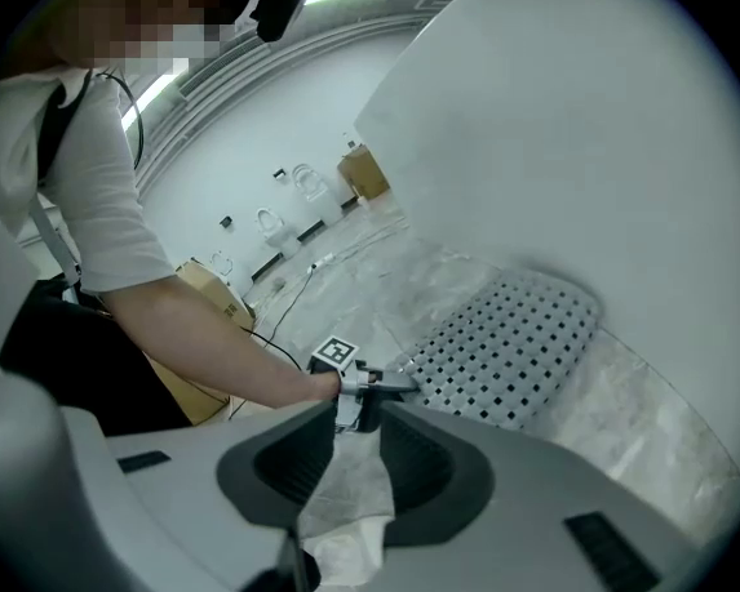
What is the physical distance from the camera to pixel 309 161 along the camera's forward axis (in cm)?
258.2

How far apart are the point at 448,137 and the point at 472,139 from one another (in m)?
0.064

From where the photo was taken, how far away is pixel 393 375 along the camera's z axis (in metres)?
0.327

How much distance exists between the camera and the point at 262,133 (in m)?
2.178

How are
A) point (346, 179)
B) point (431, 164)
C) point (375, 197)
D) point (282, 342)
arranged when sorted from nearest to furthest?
point (431, 164), point (282, 342), point (375, 197), point (346, 179)

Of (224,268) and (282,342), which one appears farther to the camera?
(224,268)

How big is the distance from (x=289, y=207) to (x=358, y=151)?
1.354 metres

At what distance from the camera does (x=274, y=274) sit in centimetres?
228.9

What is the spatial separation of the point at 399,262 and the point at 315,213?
104.35 inches

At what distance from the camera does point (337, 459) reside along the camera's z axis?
1.117 ft

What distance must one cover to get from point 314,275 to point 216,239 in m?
2.555

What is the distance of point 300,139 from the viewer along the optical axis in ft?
7.858

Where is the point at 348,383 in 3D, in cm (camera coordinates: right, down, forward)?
(-3.3, 13.4, 27.8)

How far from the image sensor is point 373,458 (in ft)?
1.028

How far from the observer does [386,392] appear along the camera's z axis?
0.313 metres

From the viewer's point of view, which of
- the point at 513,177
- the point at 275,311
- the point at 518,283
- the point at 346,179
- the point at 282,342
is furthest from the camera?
the point at 346,179

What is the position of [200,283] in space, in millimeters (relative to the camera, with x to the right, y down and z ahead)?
(-1013, -87, 940)

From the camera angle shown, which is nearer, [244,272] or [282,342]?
[282,342]

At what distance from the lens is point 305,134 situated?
2.384m

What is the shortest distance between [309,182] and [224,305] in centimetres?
223.4

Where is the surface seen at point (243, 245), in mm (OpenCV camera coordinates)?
(-2039, -835, 2766)

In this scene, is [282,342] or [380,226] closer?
[282,342]

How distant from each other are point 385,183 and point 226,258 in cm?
249.4
